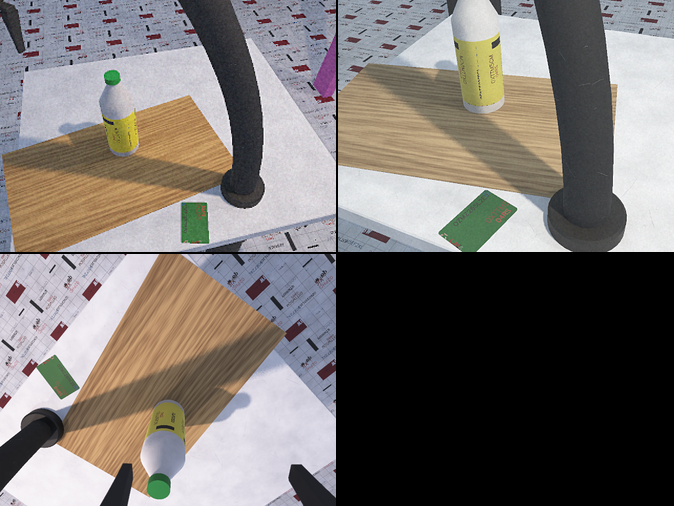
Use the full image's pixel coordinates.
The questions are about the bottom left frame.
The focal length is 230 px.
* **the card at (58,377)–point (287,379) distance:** 18.6 in
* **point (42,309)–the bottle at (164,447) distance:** 41.8 in
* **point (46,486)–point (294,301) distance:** 45.4 in
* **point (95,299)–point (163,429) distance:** 10.9 in
